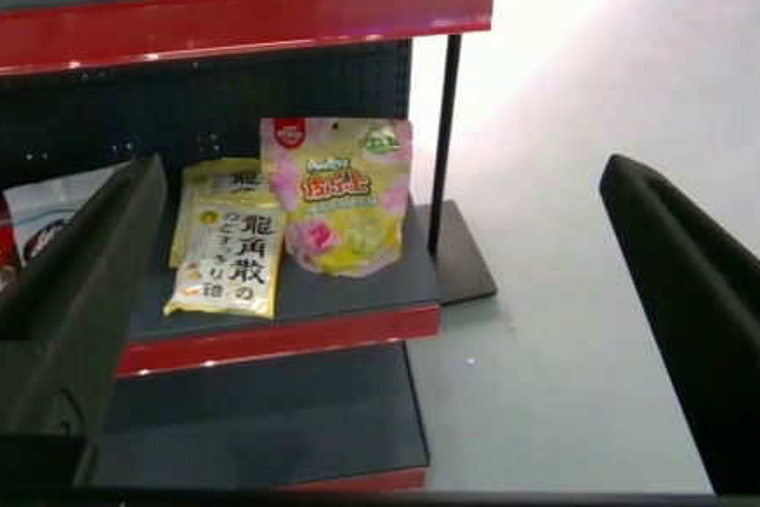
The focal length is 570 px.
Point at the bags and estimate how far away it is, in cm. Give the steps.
Location: (339, 195)
Edges: (278, 197), (408, 197)
Apparent span = 408 - 278 = 130 px
True span ≈ 15.1 cm
Depth = focal length * true span / apparent span = 570 * 15.1 / 130 = 66.2 cm
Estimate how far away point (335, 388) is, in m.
1.06
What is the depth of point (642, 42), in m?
1.94
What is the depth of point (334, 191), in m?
0.66
